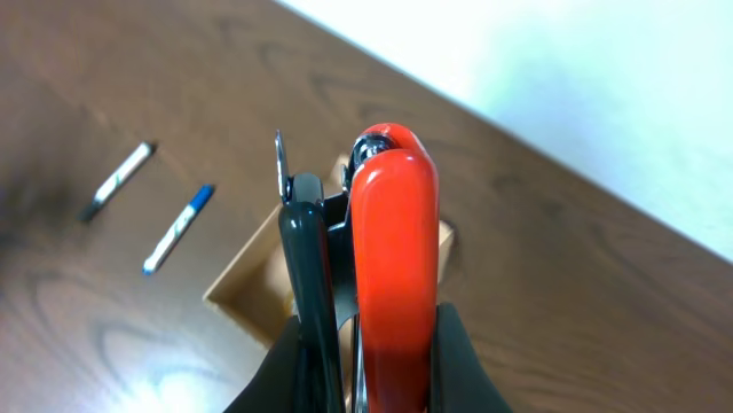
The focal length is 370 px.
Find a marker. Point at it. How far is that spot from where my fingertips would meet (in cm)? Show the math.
Where the fingertips would meet: pixel (362, 341), depth ≈ 9.5 cm
Marker: pixel (195, 207), depth ≈ 52.7 cm
Forward = object depth − fingertip depth = 52.7 − 9.5 = 43.2 cm
Right of the fingertips ≈ -23.9 cm
Down from the fingertips ≈ -3.2 cm
Total distance = √(forward² + right² + down²) = √(43.2² + (-23.9)² + (-3.2)²) = 49.5 cm
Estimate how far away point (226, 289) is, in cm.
44.5
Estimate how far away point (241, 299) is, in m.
0.497
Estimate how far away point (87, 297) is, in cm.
48.2
